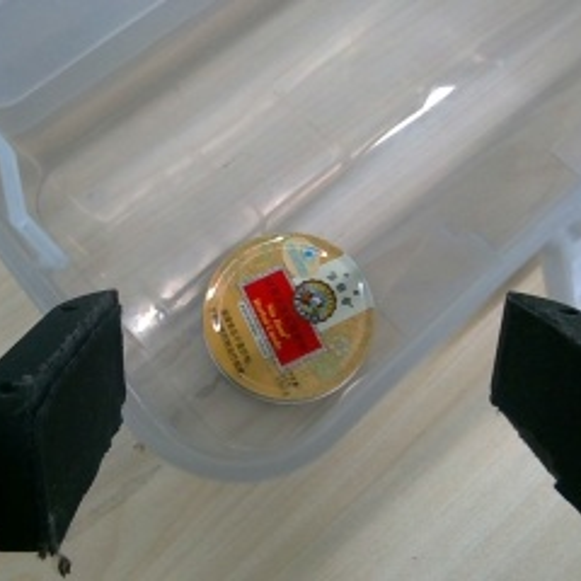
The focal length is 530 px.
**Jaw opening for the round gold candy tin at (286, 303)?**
about 6.8 cm

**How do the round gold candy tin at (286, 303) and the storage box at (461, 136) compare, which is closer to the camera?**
the round gold candy tin

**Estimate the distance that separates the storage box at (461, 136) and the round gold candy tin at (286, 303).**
about 13.2 cm

